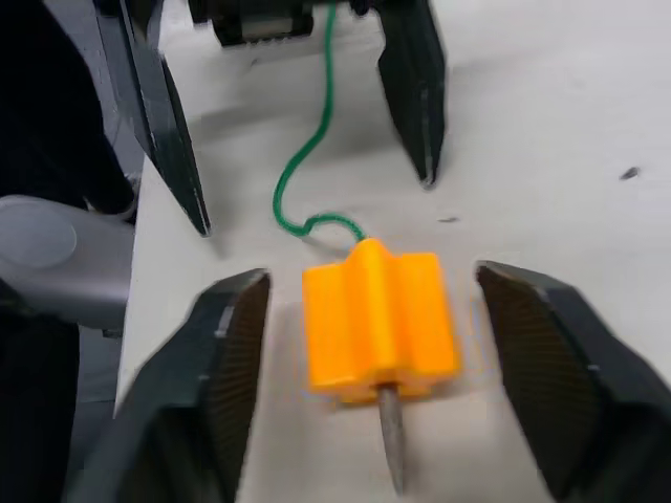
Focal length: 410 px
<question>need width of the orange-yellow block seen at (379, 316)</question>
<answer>0.033m.</answer>
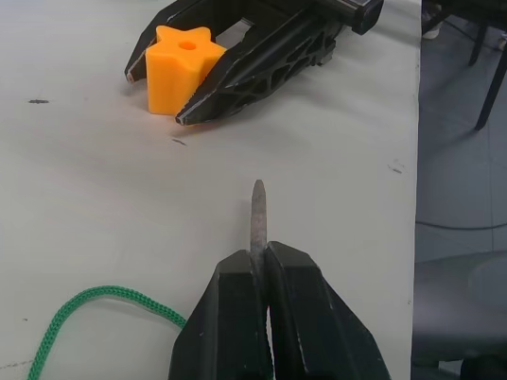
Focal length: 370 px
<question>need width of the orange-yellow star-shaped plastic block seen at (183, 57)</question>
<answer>0.024m.</answer>
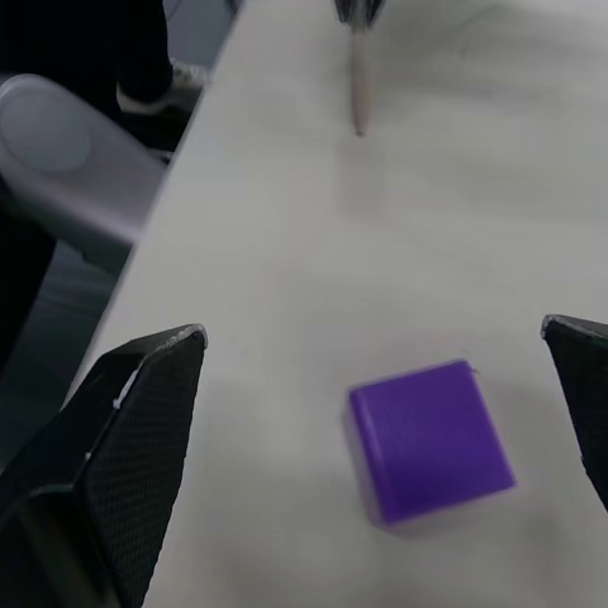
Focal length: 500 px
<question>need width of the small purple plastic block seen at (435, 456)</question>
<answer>0.027m.</answer>
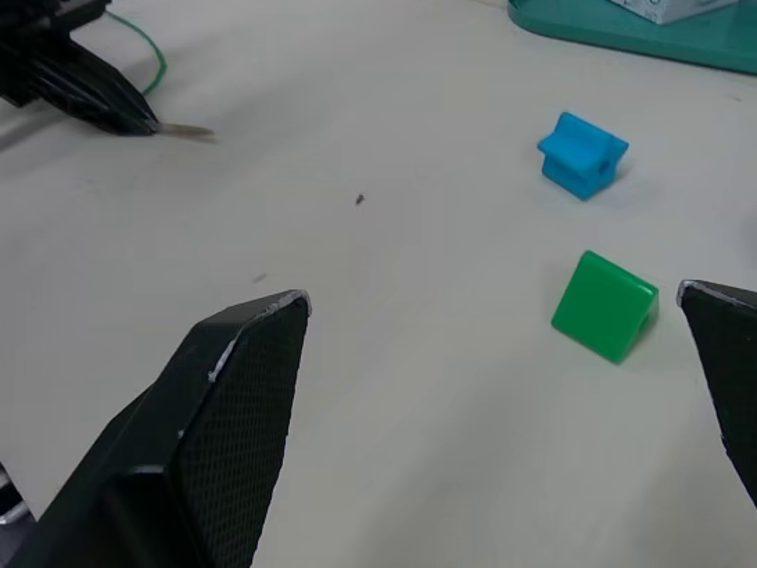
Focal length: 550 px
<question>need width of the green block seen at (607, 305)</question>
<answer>0.030m.</answer>
